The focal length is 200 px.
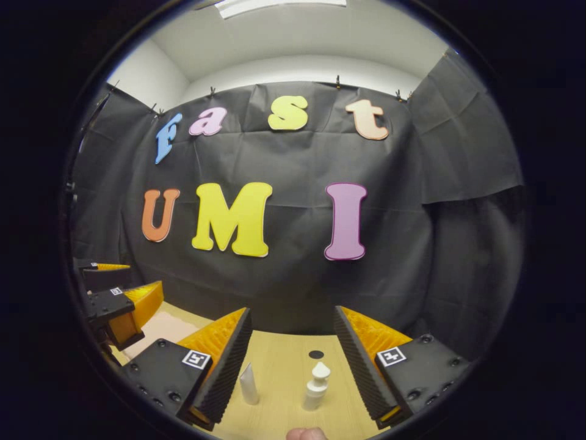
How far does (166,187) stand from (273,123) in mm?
695

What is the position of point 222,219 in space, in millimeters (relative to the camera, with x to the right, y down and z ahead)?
(-310, -10, 850)

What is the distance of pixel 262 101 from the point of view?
911 millimetres

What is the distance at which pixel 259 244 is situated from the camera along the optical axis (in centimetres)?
81.5

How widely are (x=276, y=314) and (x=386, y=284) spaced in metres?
0.503

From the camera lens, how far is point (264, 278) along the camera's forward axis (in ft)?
2.601

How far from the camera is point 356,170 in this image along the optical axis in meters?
0.804

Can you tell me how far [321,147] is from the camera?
844 mm

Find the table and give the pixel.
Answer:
(284,366)

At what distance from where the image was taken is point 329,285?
2.538 ft

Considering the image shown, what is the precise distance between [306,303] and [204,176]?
2.724 feet

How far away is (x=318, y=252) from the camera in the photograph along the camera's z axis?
30.80 inches

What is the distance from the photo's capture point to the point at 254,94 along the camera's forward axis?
92.3 centimetres

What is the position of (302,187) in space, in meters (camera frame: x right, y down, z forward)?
(0.040, -0.156, 0.824)

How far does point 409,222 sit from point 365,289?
0.384 meters
